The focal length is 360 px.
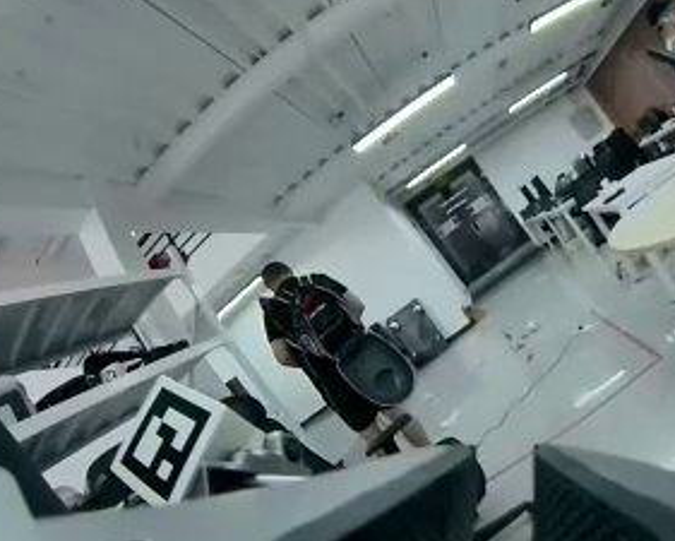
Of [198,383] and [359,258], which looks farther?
[359,258]

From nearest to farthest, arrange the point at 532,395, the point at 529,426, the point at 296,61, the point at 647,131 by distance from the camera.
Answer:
the point at 529,426 → the point at 532,395 → the point at 296,61 → the point at 647,131

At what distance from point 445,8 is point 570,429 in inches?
130.36

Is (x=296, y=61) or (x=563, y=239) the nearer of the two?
(x=296, y=61)

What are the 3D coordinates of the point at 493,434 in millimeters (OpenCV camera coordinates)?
(872, 1023, 1956)

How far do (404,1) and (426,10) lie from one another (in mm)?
312

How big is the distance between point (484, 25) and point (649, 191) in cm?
272.5

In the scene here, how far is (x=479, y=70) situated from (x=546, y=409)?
392.7cm

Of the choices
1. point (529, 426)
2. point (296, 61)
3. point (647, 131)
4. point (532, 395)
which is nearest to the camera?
point (529, 426)

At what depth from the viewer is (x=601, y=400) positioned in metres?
1.35

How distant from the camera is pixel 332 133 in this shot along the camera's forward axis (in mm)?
3828

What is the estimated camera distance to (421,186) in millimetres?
5036

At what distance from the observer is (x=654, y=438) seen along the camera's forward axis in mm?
898

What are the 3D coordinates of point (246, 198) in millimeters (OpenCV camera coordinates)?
(-978, -740, 4074)

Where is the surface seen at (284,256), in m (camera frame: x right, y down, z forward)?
(-0.795, -0.213, 5.826)

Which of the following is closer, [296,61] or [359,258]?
[296,61]

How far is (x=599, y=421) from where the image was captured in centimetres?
124.3

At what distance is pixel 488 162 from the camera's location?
187.85 inches

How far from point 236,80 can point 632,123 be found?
5.04m

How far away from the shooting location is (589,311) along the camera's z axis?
2299mm

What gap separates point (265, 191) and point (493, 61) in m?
3.04

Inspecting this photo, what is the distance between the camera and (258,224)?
4205 millimetres

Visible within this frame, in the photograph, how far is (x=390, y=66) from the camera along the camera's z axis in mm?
3177
